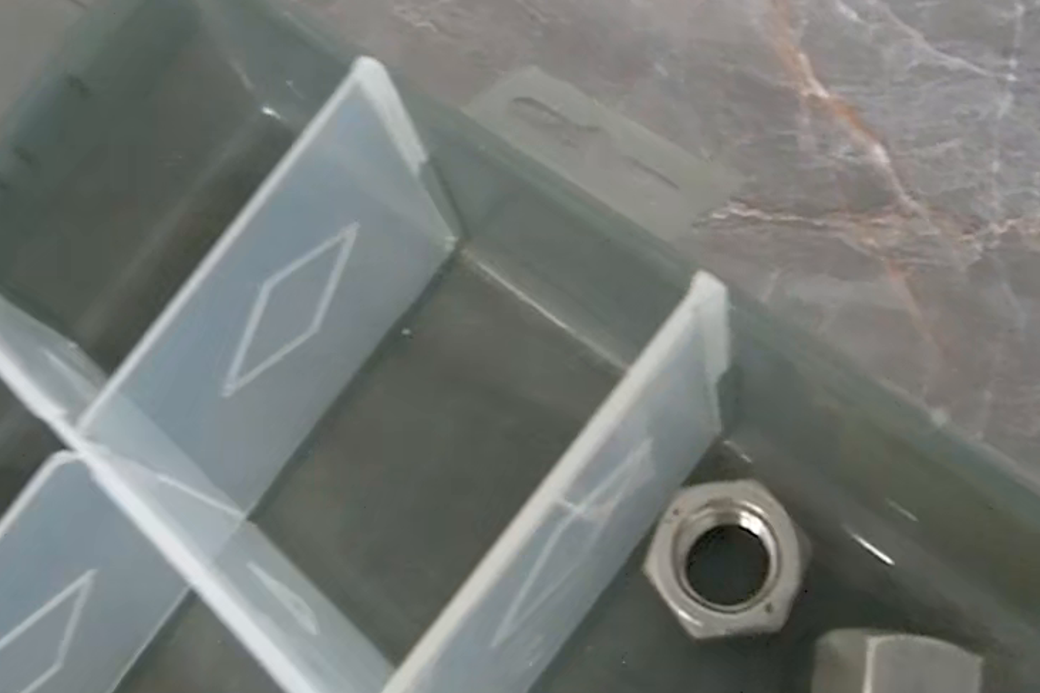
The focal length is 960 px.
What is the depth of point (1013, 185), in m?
0.19
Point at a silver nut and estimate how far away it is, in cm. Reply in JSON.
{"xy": [764, 562], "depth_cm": 16.3}
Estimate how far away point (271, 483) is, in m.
0.20
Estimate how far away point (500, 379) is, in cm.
19.7
